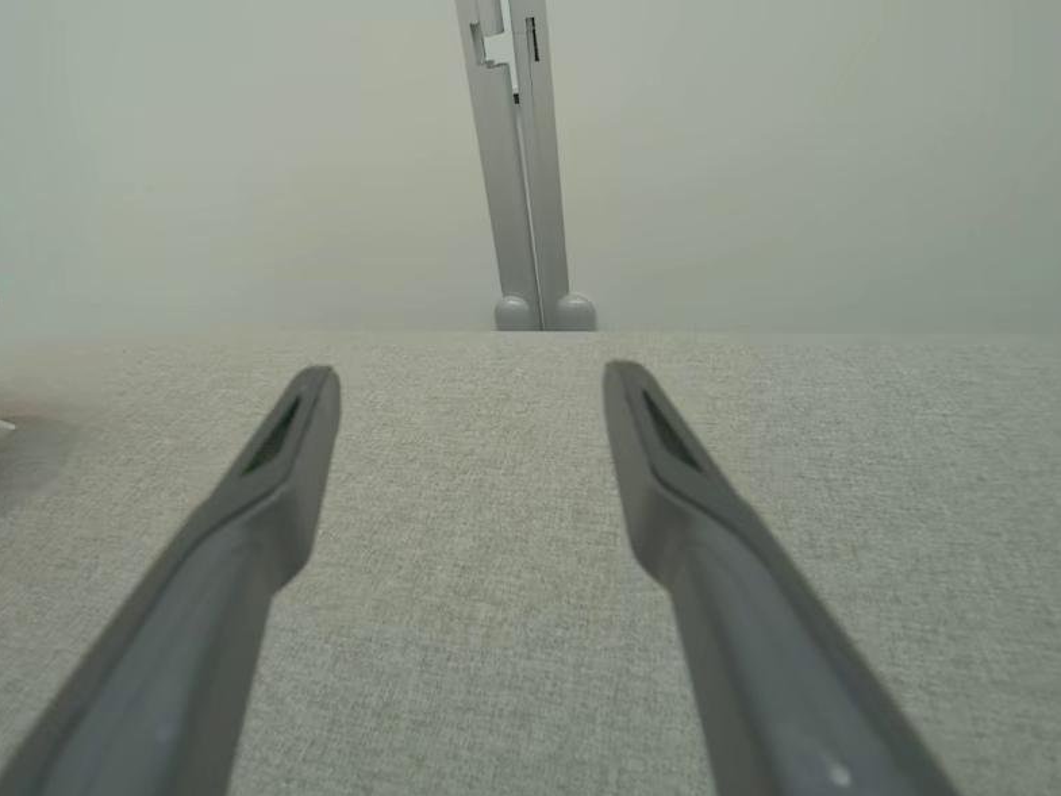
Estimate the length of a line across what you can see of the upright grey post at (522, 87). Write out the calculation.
Physical size ~ 7.5 cm
Endpoints: (469, 95), (552, 83)
Apparent size = sqrt((552 - 469)**2 + (95 - 83)**2) = 84 px
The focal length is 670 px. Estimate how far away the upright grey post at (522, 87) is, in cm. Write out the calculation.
Distance = focal length * physical size / apparent size = 670 * 7.5 / 84 = 59.8 cm
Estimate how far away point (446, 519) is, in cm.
24.5
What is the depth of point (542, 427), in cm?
28.6
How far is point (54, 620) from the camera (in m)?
0.235
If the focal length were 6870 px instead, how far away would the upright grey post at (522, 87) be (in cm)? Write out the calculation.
Distance = focal length * physical size / apparent size = 6870 * 7.5 / 84 = 613.4 cm
